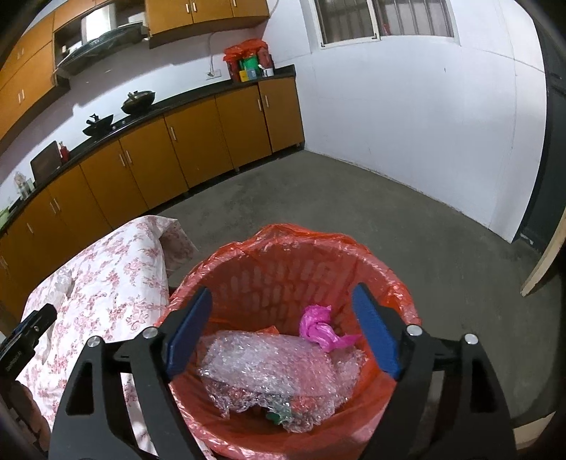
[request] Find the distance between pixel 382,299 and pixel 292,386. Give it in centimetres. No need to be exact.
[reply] ~15 centimetres
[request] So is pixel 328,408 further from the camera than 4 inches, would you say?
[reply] yes
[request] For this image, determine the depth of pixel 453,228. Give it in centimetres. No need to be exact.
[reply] That's 90 centimetres.
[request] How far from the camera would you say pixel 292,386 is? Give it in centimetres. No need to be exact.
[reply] Around 22 centimetres.
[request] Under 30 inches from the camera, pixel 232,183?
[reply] no
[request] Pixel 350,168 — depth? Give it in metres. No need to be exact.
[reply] Around 1.59 metres.
